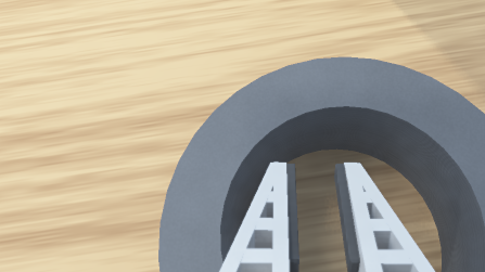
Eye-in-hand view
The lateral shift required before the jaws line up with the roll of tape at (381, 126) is 1.0 inches to the right.
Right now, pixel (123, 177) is 4.1 inches from the gripper tips.
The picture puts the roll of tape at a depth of 6.3 inches.
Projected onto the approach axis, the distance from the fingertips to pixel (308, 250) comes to 0.9 inches.
